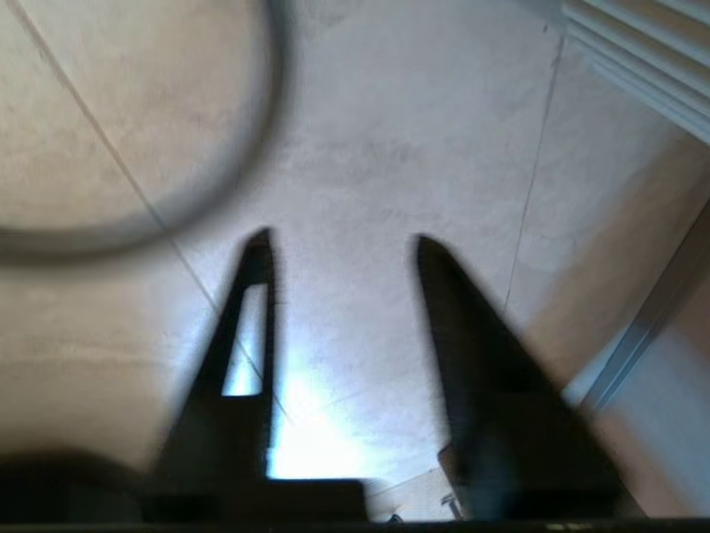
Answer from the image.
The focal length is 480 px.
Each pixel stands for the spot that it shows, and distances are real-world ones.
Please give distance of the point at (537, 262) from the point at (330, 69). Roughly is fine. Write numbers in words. Fourteen inches
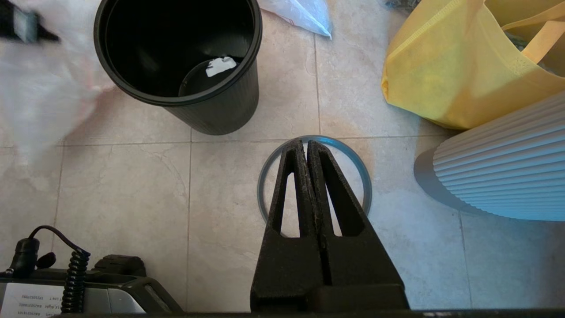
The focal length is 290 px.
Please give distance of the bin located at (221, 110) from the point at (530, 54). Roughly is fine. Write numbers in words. Seventeen inches
